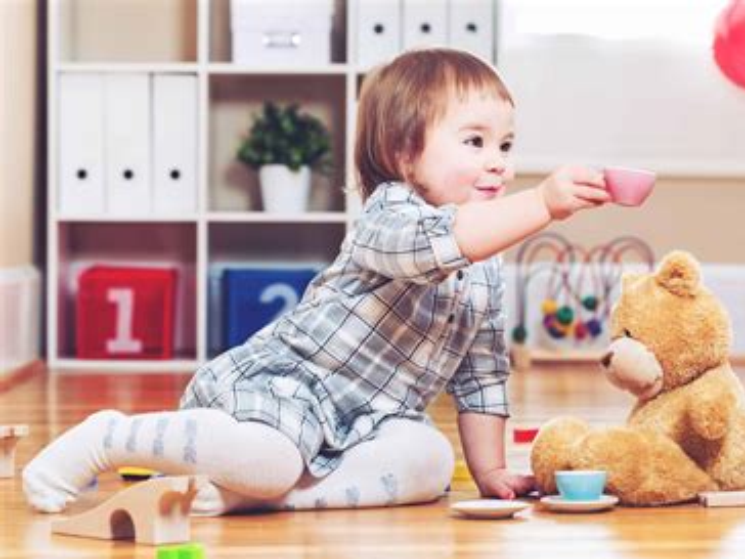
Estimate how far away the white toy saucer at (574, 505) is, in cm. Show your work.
Edges: (539, 504), (618, 503)
True size ≈ 7.3 cm
Size in the image = √((618 − 539)² + (504 − 503)²) = 79 px
Focal length ≈ 2480 px
Depth = focal length × true size ÷ size in the image = 2480 × 7.3 ÷ 79 = 229.2 cm
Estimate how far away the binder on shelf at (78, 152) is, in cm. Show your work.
Edges: (80, 73), (81, 216)
True size ≈ 24.9 cm
Size in the image = √((81 − 80)² + (216 − 73)²) = 143 px
Depth = focal length × true size ÷ size in the image = 2480 × 24.9 ÷ 143 = 431.8 cm
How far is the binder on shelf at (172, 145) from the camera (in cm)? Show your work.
Edges: (175, 74), (175, 215)
True size ≈ 24.8 cm
Size in the image = 215 − 74 = 141 px
Depth = focal length × true size ÷ size in the image = 2480 × 24.8 ÷ 141 = 436.2 cm
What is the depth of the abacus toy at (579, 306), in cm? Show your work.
Edges: (513, 263), (654, 263)
True size ≈ 26.2 cm
Size in the image = 654 − 513 = 141 px
Depth = focal length × true size ÷ size in the image = 2480 × 26.2 ÷ 141 = 460.8 cm
